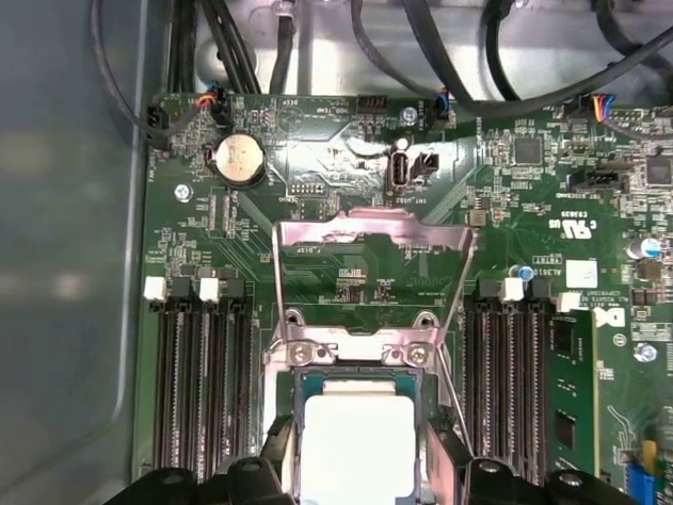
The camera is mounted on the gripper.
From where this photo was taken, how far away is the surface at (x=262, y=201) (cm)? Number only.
17.9
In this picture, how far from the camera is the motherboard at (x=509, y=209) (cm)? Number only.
18.2
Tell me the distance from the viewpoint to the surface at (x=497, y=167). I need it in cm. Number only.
18.3
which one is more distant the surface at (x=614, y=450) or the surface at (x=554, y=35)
surface at (x=554, y=35)
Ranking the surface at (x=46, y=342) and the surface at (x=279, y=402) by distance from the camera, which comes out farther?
surface at (x=279, y=402)
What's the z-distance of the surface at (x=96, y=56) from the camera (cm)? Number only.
14.2
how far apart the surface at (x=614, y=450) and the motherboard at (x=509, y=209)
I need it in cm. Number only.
11.0
